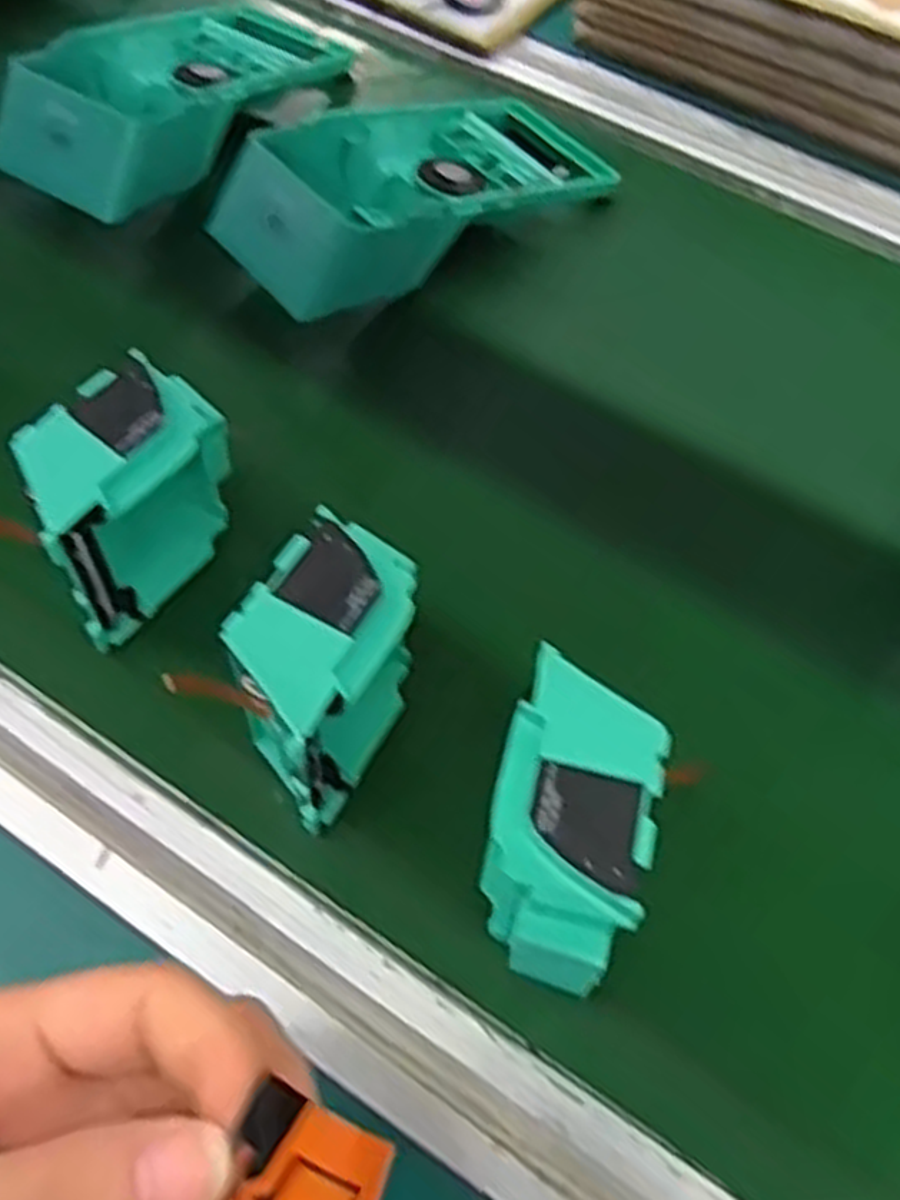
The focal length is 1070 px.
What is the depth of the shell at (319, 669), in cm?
34.0
